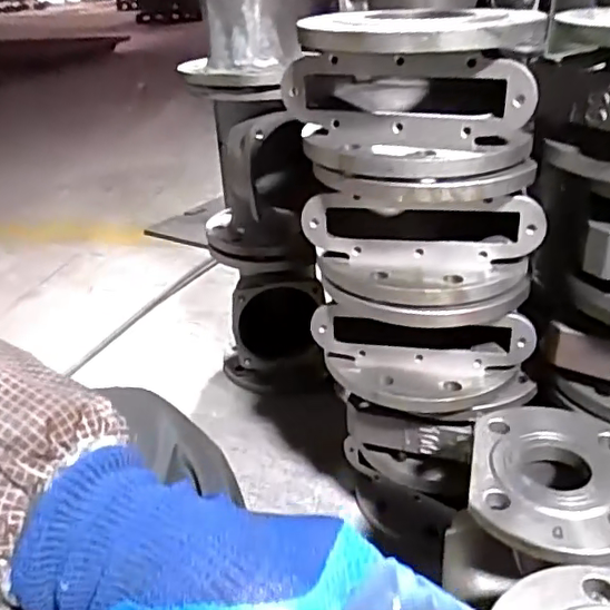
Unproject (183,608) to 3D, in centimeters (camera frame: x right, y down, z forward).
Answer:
(-3.7, 9.2, 19.7)

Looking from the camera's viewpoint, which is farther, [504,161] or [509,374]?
[509,374]

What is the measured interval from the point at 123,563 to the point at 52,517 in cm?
2.9

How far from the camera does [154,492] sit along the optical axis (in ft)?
0.742

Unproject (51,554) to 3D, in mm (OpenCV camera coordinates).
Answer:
(-82, 81, 212)

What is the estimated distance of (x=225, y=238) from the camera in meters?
1.002

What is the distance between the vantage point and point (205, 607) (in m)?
0.195

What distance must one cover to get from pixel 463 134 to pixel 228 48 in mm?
420

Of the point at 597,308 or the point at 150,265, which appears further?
the point at 150,265

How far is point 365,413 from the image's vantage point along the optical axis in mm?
714

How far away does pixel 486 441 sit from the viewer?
0.548 meters

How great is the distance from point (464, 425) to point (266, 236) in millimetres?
430

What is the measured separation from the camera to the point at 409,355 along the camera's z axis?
667mm

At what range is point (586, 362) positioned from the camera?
24.19 inches

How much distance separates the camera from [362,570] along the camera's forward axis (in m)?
0.235

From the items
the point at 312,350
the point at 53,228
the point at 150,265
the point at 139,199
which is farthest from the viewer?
the point at 139,199

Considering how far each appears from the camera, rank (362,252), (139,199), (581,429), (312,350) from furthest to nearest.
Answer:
1. (139,199)
2. (312,350)
3. (362,252)
4. (581,429)

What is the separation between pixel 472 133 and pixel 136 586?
449 mm

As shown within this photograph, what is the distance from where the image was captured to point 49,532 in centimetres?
21.2

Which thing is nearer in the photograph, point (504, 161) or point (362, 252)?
point (504, 161)

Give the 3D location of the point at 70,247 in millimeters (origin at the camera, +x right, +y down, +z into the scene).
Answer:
(-605, -148, 1669)

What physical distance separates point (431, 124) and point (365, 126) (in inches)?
2.38
